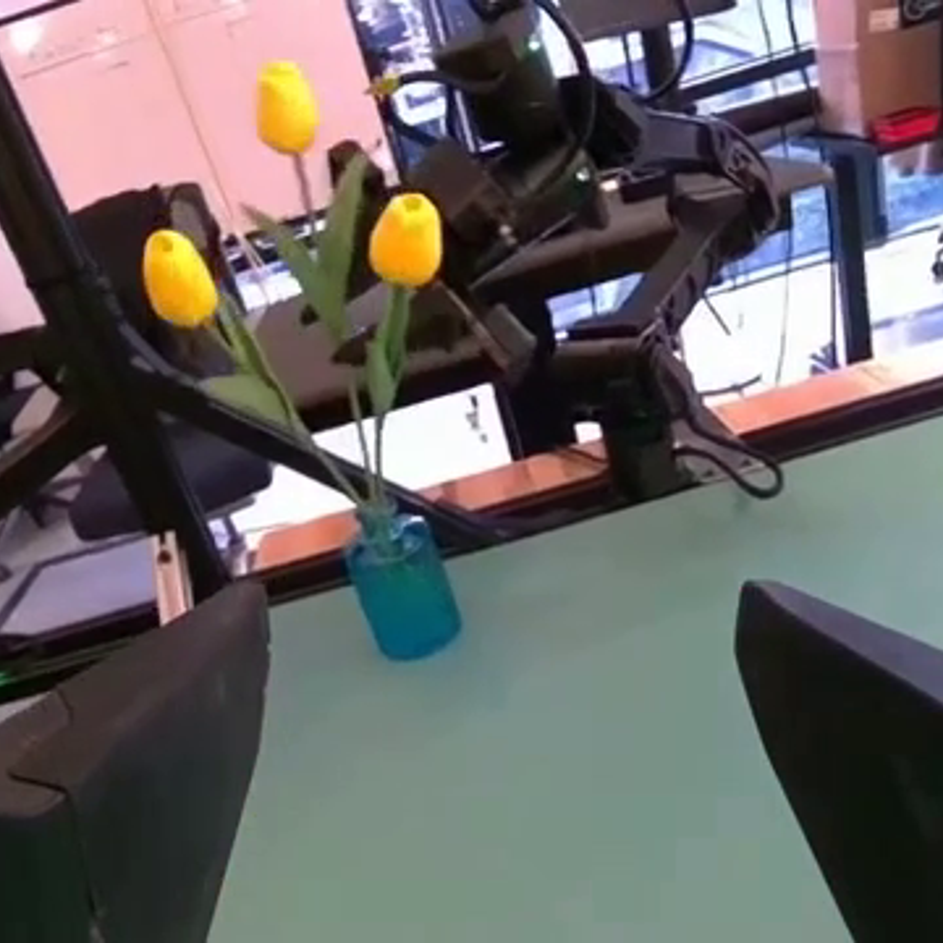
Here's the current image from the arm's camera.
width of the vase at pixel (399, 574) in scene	6.2 cm.
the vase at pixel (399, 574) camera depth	56.4 cm.
